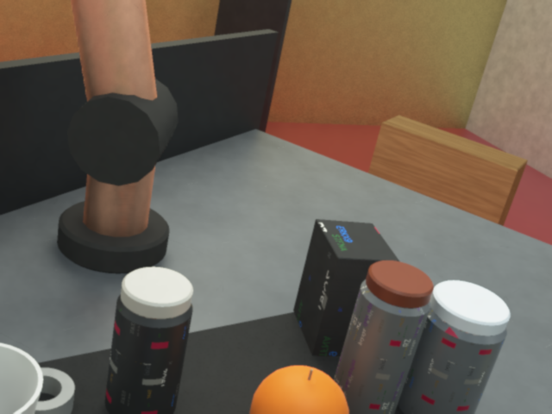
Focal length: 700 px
Measured point to point, the box at 335,280 and pixel 325,233 are 2.2 inches apart.
The box at 335,280 appears at a camera distance of 27.2 inches.
Looking through the camera, the jar at 383,336 is about 23.7 inches away.
In this image, the depth of pixel 479,275 is roughly 38.3 inches.
The distance between the lens and pixel 92,392 is 24.4 inches.
Compared with pixel 59,376, pixel 325,233 is farther from the lens by 4.8 inches.
Pixel 366,402 lies at roughly 24.9 inches from the camera.
